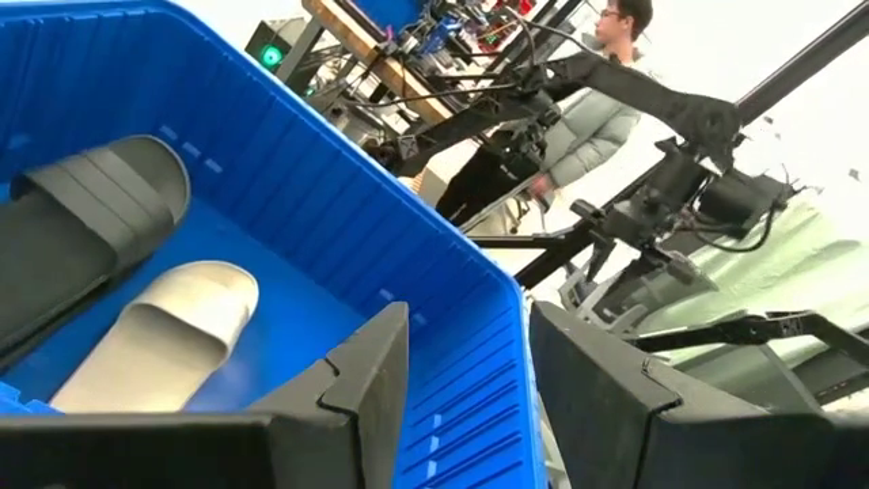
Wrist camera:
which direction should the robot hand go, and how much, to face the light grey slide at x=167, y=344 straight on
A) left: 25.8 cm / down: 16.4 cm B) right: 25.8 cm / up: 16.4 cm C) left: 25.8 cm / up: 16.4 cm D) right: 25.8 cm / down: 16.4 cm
A
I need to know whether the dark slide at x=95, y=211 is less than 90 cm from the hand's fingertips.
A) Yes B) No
A
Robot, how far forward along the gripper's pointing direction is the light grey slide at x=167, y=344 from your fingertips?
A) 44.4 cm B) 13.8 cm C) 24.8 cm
C
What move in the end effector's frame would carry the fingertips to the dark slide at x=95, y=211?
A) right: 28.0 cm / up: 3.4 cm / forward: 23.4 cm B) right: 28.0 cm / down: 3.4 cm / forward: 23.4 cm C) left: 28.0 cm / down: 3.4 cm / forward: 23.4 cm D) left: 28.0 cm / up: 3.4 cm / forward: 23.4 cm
C
